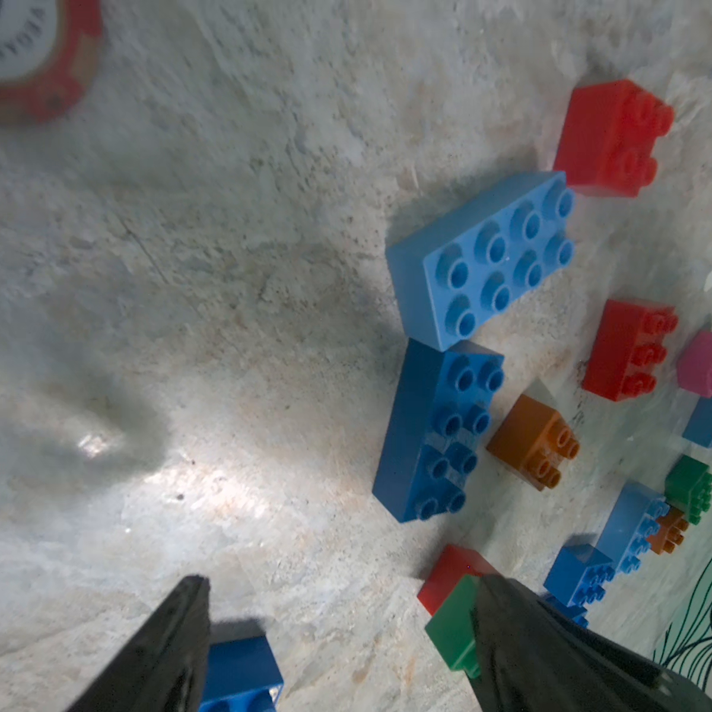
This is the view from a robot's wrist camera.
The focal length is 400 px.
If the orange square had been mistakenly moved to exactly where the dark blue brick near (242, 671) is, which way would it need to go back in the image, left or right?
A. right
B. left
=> A.
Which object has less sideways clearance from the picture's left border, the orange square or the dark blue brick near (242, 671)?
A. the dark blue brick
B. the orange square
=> A.
